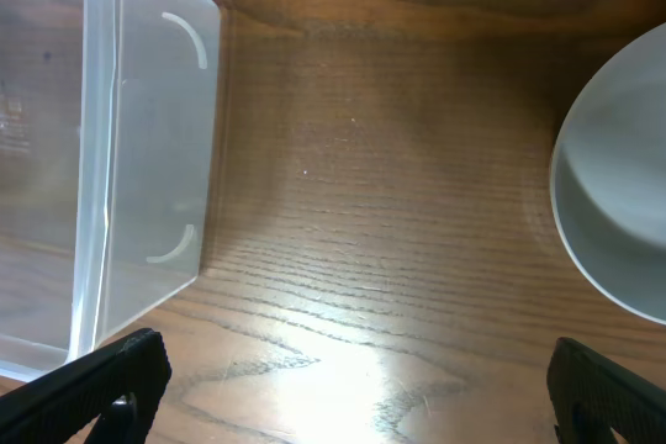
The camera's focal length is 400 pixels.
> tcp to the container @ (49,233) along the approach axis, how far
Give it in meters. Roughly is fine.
Approximately 0.16 meters.
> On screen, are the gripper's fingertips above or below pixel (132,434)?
Above.
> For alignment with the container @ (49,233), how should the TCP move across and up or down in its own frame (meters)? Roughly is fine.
0.20 meters left, 0.04 meters down.
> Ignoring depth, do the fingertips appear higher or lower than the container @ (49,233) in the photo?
Lower.
